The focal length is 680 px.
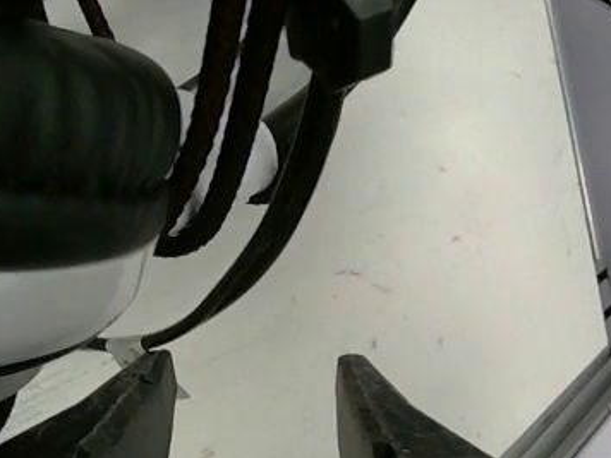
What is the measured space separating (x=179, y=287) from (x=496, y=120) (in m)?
0.233

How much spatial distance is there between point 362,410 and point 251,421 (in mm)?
160

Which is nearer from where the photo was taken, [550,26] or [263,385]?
[263,385]

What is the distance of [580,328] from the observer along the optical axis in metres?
0.454

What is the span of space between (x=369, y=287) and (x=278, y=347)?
0.061 m

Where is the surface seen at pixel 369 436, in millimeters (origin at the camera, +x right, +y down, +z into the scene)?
(9, 30, 97)

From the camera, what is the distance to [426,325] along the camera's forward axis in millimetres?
337

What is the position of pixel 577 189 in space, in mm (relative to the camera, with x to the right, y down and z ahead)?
(181, -25, 460)

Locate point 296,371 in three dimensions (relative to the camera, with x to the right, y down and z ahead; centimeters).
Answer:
(-0.4, 5.9, 27.5)

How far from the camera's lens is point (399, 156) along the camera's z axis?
331 mm

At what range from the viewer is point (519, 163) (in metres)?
0.409

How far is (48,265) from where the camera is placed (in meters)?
0.064

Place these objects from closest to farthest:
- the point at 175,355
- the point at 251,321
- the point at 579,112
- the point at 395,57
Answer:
the point at 175,355
the point at 251,321
the point at 395,57
the point at 579,112

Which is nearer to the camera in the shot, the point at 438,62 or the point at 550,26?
the point at 438,62

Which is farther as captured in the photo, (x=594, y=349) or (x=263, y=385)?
(x=594, y=349)

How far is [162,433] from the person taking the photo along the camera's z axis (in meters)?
0.141

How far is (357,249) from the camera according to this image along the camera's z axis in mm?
306

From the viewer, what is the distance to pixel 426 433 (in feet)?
0.308

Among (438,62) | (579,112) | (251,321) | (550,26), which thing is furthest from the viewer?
(579,112)

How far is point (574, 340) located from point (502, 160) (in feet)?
0.459

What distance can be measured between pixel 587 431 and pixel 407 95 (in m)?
0.275

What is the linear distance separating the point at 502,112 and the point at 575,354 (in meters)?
0.170

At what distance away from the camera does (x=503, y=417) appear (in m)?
0.383
